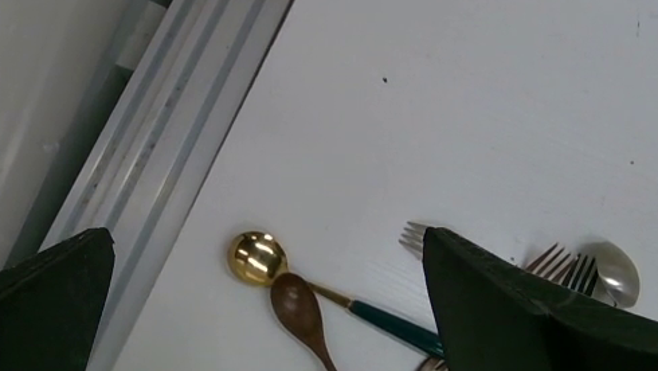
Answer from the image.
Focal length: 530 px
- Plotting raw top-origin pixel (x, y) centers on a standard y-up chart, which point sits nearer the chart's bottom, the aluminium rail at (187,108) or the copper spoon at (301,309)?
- the aluminium rail
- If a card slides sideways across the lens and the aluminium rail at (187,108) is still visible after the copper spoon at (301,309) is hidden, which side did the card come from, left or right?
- right
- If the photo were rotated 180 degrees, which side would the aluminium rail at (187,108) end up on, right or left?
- right
